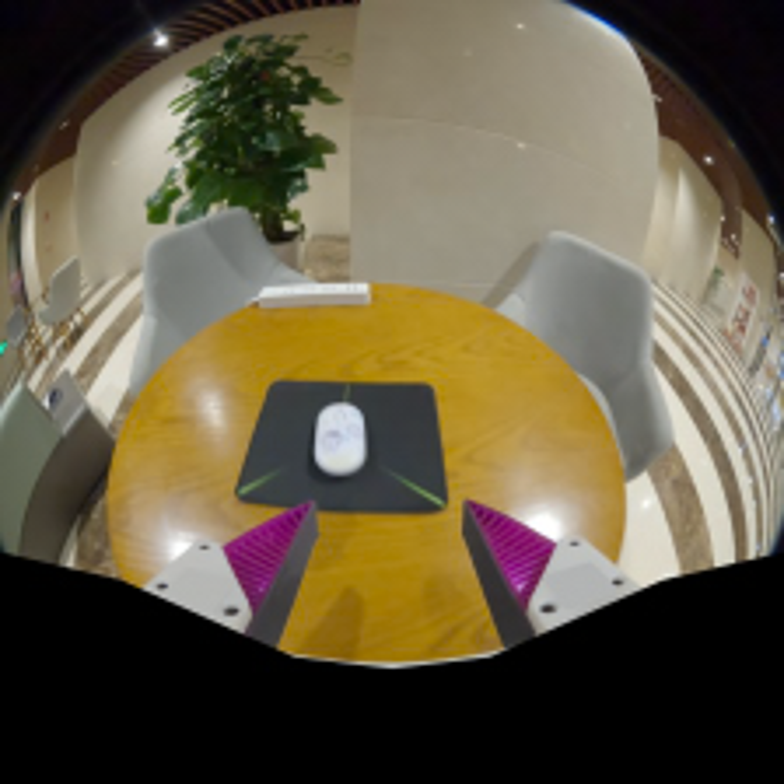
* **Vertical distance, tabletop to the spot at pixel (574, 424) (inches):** 0.0
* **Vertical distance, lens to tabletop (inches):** 12.6
